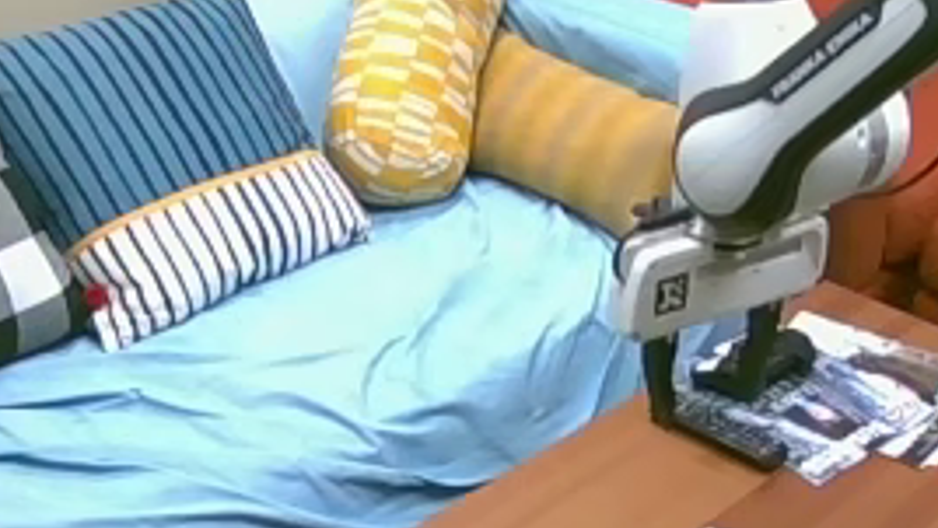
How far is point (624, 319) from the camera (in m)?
1.068
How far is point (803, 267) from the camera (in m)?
1.142
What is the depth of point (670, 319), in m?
1.084
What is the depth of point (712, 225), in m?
0.924
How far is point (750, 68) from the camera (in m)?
0.981
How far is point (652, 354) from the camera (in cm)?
112.4
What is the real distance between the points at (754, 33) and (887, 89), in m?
0.182
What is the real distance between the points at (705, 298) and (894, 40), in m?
0.328
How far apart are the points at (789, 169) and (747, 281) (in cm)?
24.1
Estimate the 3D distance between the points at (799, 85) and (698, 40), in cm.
16.8
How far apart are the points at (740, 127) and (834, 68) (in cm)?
7.8
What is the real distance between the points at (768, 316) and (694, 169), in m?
0.270
